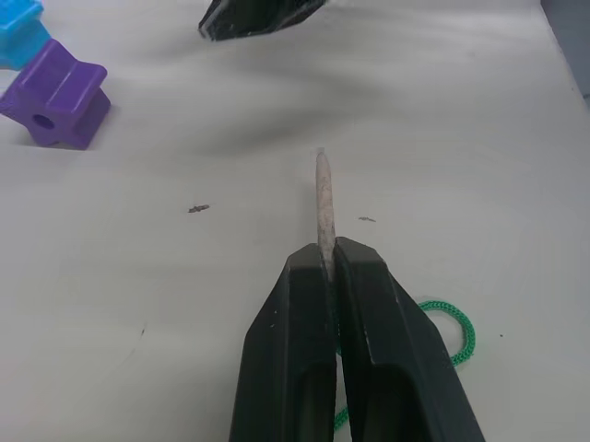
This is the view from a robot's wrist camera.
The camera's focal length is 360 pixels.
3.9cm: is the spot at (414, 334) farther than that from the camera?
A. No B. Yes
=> B. Yes
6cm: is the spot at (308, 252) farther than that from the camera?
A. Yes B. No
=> A. Yes
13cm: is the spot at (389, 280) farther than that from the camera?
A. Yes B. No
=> B. No
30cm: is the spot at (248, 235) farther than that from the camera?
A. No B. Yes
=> A. No
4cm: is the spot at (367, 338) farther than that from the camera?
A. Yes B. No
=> A. Yes
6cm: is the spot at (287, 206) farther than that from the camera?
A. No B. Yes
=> B. Yes
